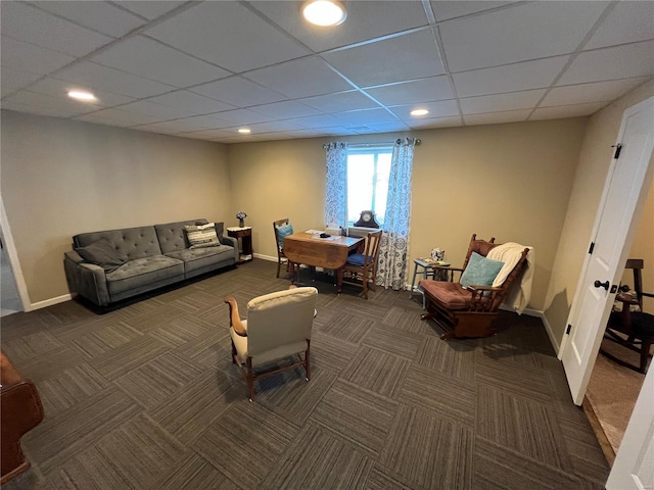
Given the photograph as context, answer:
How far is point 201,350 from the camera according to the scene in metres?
2.43

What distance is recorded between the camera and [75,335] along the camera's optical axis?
262 centimetres

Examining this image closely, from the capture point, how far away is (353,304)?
134 inches

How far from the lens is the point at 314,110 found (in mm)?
2580

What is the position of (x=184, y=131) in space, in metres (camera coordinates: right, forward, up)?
(-2.08, 3.79, 1.66)

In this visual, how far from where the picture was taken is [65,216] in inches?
128

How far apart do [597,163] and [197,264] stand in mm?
4752

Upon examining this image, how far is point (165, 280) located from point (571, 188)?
5.05 m

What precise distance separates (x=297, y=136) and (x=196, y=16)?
10.5ft

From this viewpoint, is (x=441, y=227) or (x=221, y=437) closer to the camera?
(x=221, y=437)

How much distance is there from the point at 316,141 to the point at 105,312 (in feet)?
12.1

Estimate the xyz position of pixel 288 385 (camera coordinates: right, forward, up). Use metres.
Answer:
(-0.30, 2.05, -1.11)

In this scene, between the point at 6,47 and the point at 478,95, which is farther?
the point at 478,95

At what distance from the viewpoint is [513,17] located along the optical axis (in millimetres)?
1046

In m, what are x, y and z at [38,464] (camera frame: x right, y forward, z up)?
(-1.61, 1.45, -1.23)

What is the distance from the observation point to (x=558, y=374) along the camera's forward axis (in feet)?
7.23

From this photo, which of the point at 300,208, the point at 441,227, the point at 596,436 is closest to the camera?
the point at 596,436

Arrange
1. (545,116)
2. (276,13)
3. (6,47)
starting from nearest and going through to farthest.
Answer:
(276,13), (6,47), (545,116)

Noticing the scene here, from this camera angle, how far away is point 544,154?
2863mm

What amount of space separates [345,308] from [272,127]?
2547mm

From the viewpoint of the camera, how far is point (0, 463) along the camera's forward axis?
1.25m

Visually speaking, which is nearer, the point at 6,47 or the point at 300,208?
the point at 6,47

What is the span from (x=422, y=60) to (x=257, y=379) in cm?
231
